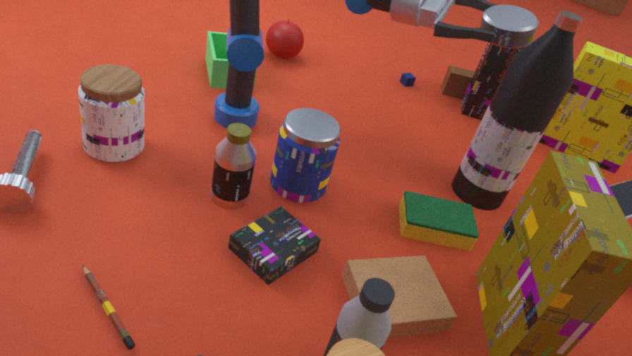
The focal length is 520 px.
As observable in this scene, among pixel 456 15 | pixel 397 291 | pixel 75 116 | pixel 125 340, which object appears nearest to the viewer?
pixel 125 340

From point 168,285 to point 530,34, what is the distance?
638mm

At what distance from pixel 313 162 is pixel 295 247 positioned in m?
0.123

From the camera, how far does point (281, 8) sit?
130.2 cm

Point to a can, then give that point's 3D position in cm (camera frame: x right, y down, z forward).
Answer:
(510, 25), at (29.5, -23.1, 79.3)

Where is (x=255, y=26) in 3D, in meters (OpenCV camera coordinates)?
(-0.089, -0.224, 0.773)

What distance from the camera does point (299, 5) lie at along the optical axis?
134.5 cm

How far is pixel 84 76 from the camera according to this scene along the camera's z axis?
2.254 feet

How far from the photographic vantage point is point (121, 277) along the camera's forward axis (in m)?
0.598

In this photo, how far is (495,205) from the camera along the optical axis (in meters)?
0.838

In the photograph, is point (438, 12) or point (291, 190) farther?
point (438, 12)

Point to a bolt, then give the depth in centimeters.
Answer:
[17,181], 61.6 centimeters

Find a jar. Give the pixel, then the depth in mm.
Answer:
(112, 112), 685 mm

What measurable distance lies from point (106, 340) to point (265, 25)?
855 millimetres

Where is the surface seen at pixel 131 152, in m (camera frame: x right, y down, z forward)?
(-0.263, -0.036, 0.743)

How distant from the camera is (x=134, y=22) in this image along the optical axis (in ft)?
3.547

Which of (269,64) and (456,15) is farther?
(456,15)

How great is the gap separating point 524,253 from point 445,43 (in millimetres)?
880

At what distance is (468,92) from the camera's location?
107.6cm

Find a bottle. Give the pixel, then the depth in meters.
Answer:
[518,116], 0.735 meters

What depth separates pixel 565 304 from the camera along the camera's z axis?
1.687ft
